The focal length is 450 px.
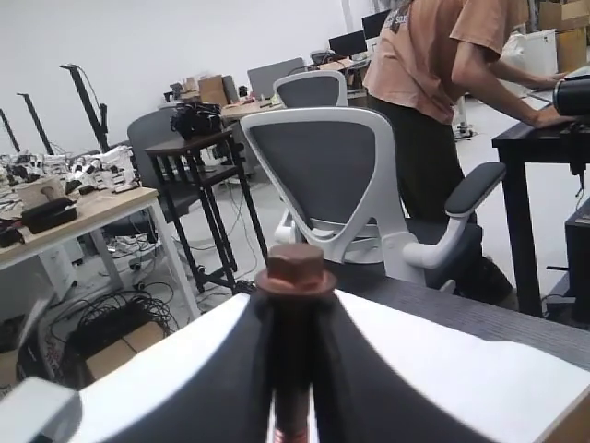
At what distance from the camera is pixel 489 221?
8.186ft

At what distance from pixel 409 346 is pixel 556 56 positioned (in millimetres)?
5880

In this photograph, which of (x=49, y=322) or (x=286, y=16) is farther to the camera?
(x=286, y=16)

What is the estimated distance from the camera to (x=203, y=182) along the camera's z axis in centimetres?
209.8

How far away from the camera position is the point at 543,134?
122.7cm

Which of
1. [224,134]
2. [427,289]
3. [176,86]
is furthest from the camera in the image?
[176,86]

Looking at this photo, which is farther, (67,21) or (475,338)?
(67,21)

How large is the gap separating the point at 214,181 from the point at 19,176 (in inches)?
53.76

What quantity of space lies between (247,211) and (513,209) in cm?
216.3

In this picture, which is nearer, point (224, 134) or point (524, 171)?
point (524, 171)

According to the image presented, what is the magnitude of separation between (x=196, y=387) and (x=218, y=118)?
2.119 metres

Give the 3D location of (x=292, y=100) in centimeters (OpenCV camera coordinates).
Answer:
(-1.9, -59.5, 266.2)

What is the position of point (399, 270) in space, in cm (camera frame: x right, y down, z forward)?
(27.6, 18.5, 120.4)

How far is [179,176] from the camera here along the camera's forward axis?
7.359 feet

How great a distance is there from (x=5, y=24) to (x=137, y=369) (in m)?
3.972

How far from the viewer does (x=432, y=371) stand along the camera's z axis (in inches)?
20.37

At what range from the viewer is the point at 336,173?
1.140m

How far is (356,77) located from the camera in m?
3.391

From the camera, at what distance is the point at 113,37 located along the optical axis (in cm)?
416.1

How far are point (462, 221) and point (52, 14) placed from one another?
3.984 metres

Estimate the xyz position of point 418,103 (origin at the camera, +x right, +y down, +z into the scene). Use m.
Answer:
(0.393, -0.311, 1.448)

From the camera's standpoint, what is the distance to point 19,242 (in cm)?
154.8

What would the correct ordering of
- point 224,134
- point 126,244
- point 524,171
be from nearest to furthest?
point 524,171, point 224,134, point 126,244
